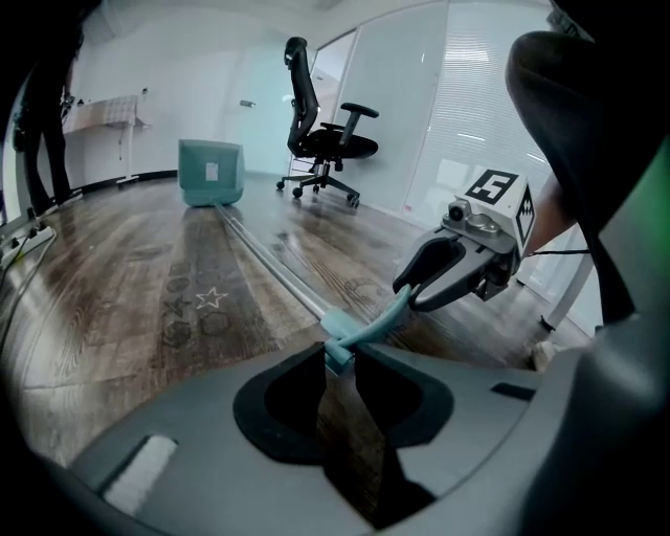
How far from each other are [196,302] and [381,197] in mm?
1393

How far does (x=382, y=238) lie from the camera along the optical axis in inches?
20.40

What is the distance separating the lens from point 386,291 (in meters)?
0.241

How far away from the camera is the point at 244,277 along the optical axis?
0.191 meters

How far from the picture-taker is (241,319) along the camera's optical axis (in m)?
0.137

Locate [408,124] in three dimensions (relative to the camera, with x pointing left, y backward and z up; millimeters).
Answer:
(-558, -932, 1109)

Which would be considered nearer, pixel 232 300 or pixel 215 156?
pixel 232 300

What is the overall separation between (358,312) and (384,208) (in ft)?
4.094

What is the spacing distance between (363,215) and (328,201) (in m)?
0.301

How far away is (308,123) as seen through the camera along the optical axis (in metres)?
0.758

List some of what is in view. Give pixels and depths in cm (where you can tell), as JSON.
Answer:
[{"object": "teal box-shaped pan", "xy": [210, 172], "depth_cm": 44.2}, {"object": "black office chair", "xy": [330, 147], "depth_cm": 90.0}, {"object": "brown plank floor", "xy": [127, 305]}]

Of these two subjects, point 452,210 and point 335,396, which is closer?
point 335,396

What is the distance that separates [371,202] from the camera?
1345mm

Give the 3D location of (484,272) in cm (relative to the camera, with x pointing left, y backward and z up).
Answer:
(-15.1, -12.9, -0.8)

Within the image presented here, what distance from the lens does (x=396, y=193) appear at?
3.815 feet

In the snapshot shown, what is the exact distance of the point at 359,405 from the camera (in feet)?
0.317

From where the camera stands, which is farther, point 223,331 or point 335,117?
point 335,117

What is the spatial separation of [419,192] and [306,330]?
4.052ft
